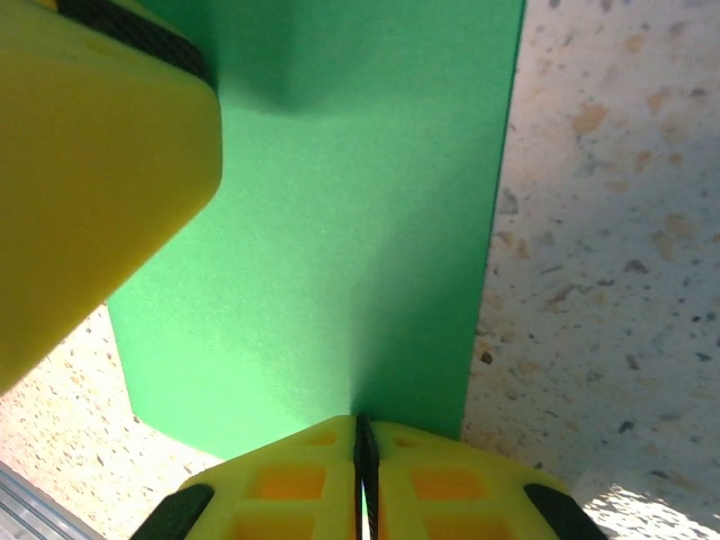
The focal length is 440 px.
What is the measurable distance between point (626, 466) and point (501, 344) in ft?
0.087

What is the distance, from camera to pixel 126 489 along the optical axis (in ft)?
0.558

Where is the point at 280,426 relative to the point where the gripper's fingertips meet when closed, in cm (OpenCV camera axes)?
(-2.1, 0.2, 1.2)

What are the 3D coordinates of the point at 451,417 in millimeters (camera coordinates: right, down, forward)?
(16, 26, 80)

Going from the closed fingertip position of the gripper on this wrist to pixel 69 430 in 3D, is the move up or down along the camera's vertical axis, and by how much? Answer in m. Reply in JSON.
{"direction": "down", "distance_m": 0.028}

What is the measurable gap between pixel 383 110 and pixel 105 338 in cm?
11.2

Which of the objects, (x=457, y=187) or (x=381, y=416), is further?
(x=381, y=416)

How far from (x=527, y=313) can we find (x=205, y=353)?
77 millimetres

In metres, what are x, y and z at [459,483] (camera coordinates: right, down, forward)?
(0.015, 0.033, 0.069)

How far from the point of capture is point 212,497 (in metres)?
0.060

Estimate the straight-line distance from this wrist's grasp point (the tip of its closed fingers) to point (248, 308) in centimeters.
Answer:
3.7

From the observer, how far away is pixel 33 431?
0.642 ft

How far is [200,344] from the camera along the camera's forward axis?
107 millimetres

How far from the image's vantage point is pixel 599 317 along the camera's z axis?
61mm

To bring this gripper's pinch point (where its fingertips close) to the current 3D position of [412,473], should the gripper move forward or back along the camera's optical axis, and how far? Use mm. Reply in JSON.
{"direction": "back", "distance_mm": 25}

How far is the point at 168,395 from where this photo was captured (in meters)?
0.125

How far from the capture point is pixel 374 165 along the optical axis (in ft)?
0.221

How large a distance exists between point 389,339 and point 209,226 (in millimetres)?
43

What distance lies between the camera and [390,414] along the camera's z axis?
0.283 feet

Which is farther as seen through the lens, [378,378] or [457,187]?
[378,378]

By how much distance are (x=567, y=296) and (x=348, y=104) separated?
0.042 m

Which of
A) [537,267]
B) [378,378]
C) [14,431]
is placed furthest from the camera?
[14,431]

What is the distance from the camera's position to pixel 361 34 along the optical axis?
0.198 feet

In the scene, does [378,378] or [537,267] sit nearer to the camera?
[537,267]

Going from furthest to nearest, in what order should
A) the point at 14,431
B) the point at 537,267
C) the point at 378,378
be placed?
the point at 14,431, the point at 378,378, the point at 537,267

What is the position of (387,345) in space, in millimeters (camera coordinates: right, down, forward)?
(5, 13, 80)
